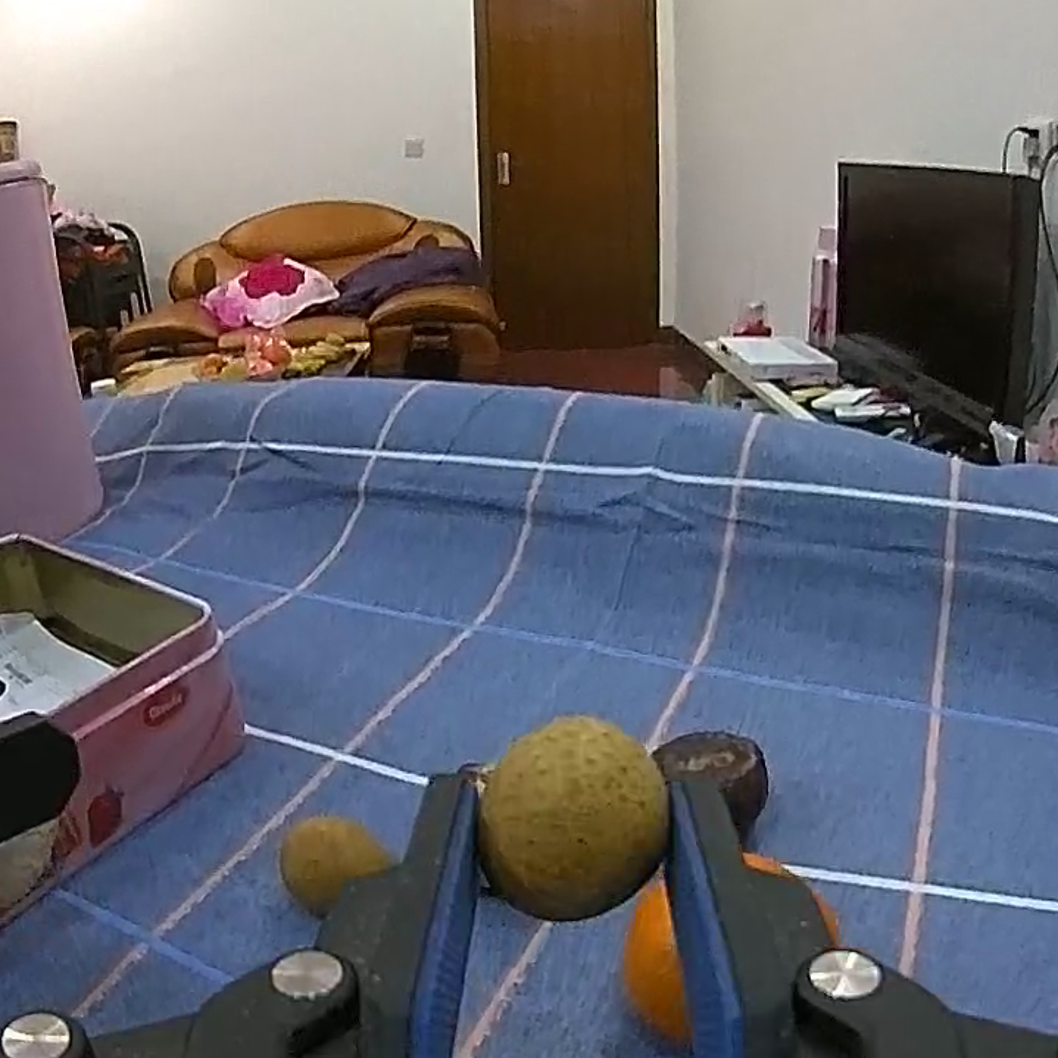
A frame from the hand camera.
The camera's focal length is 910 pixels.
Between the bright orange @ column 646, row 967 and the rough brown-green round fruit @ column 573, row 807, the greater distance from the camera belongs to the bright orange.
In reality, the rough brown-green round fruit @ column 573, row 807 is 2.4 cm wide.
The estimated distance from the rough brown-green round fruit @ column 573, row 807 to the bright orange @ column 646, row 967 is 8.9 cm.
